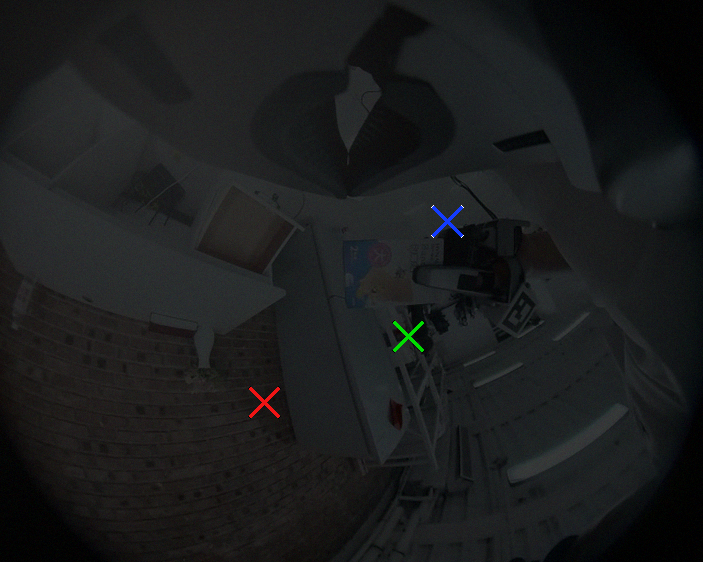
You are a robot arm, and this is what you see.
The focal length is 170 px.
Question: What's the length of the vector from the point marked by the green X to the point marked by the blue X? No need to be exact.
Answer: 5 ft.

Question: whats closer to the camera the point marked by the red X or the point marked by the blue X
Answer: The point marked by the red X.

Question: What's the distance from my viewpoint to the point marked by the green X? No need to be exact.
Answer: 6 ft.

